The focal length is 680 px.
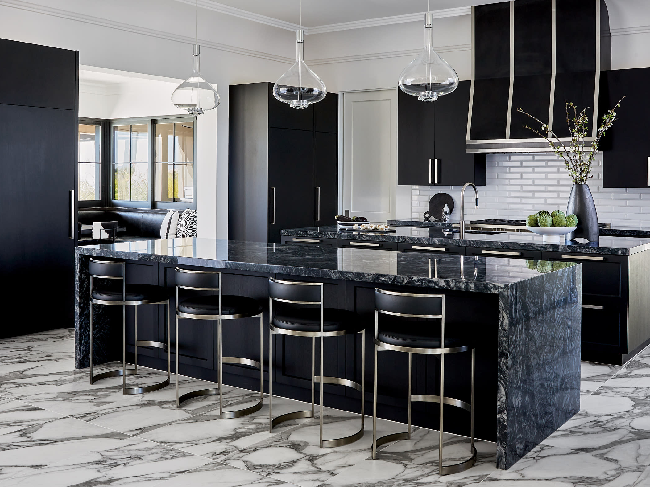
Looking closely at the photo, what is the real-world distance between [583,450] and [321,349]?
1359mm

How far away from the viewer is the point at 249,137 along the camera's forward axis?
7.99m

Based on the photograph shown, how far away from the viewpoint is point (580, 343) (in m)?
4.10

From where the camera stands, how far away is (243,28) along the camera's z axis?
832 cm

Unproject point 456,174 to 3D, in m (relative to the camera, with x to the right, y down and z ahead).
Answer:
(1.53, -0.81, 7.98)

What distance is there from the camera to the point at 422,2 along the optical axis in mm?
7462

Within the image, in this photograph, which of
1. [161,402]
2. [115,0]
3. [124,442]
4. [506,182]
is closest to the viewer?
[124,442]

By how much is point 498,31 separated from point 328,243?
318 cm

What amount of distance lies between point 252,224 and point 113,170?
181 inches

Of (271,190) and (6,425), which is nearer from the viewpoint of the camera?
(6,425)

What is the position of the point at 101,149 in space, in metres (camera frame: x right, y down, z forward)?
(-3.79, -1.60, 11.58)

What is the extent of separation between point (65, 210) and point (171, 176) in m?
4.90

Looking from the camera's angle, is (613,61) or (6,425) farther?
(613,61)

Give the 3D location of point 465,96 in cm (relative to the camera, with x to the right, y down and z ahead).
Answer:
(162, -169, 785)

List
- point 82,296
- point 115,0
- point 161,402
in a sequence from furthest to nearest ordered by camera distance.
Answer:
point 115,0
point 82,296
point 161,402

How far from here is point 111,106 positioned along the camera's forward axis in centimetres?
1141

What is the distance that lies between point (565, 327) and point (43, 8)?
5320mm

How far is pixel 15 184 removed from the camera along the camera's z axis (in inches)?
220

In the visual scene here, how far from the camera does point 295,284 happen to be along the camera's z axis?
338 cm

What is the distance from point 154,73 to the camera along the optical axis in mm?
7308

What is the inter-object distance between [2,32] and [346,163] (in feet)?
15.0

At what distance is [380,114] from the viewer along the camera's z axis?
8.94 metres
